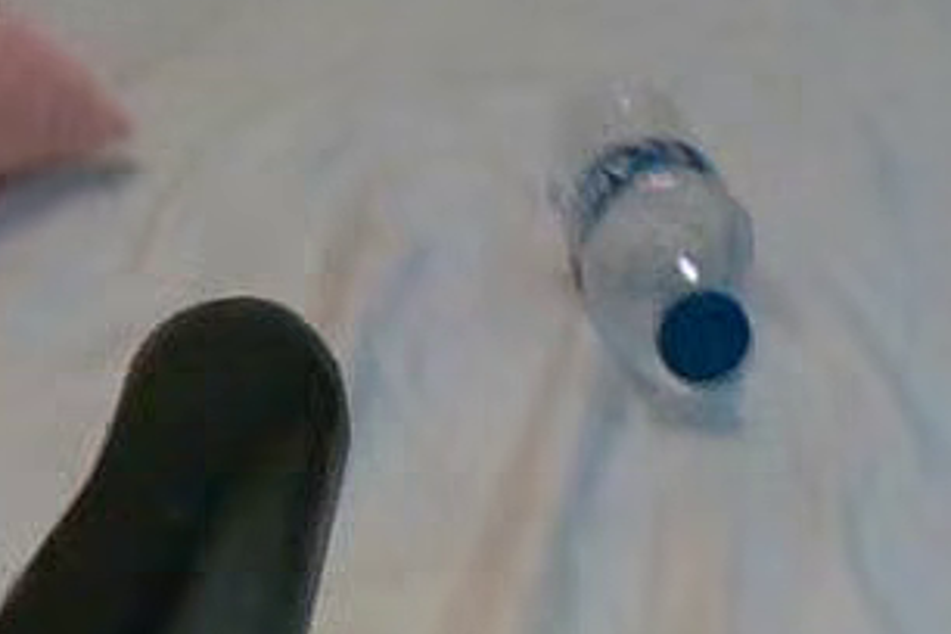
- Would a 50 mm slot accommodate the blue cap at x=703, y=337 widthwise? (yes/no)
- Yes.
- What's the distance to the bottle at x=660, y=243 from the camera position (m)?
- 0.418 m.
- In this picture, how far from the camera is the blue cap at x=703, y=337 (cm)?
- 39.1 cm.
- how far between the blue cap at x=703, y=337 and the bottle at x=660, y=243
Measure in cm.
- 4.3 cm.
